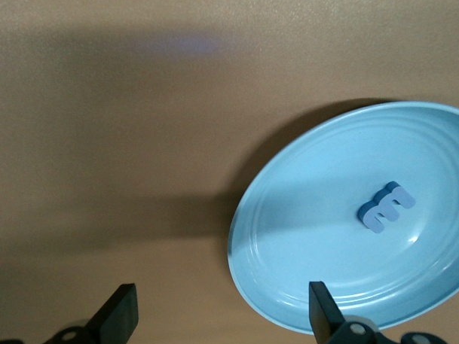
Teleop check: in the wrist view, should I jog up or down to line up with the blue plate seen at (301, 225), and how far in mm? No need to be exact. up: 21 millimetres
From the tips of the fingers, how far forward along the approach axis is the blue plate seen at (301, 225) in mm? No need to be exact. 50 millimetres
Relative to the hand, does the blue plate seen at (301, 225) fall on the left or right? right
